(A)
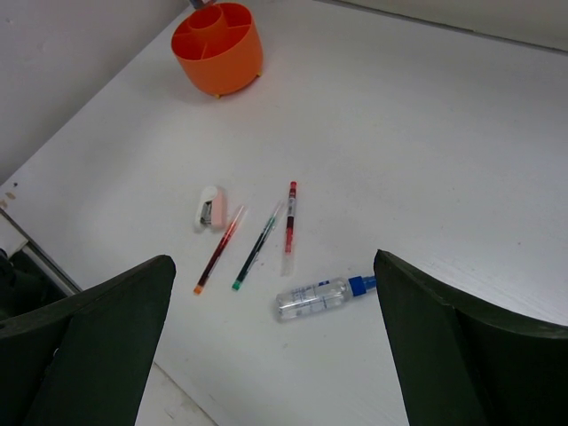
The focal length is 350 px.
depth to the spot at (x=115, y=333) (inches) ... 3.9
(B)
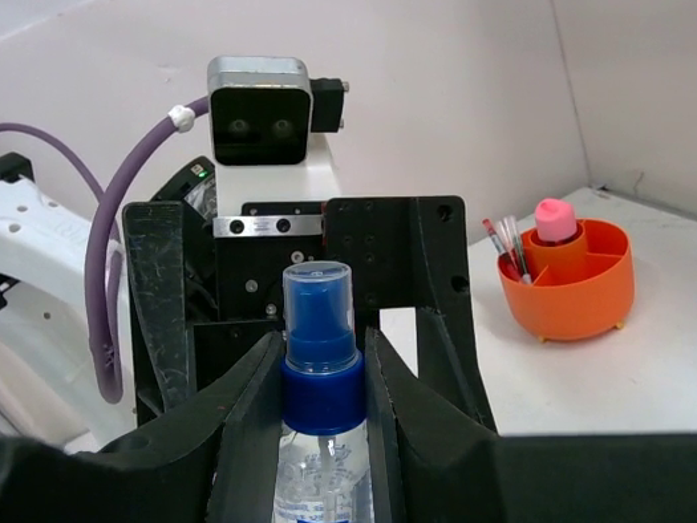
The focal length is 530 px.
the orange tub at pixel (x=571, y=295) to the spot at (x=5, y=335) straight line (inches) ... 21.5
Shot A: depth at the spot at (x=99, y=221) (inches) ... 22.7
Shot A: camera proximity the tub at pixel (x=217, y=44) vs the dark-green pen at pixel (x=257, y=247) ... dark-green pen
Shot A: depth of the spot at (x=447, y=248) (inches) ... 16.9
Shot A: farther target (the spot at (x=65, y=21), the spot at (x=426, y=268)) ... spot at (x=65, y=21)
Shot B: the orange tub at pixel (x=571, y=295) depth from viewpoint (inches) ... 22.2
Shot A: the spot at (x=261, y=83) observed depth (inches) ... 25.0
